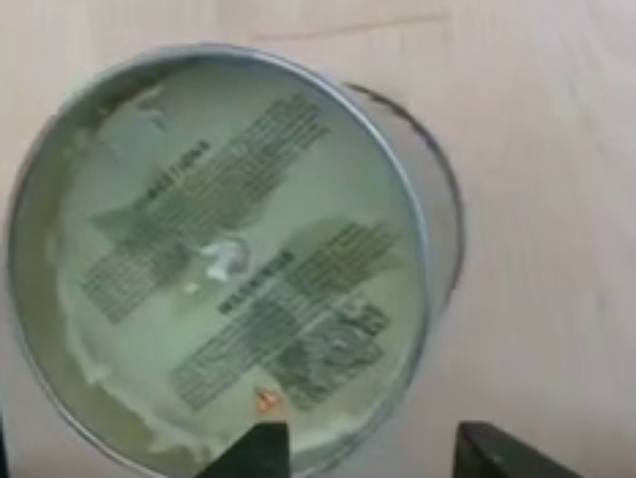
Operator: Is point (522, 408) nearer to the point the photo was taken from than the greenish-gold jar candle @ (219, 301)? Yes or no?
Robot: no
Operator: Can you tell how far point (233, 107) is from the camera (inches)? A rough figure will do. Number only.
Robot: 6
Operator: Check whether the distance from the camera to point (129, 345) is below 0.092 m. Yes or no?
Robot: no
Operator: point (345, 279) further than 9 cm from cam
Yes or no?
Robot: yes
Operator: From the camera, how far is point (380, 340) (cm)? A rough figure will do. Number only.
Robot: 15
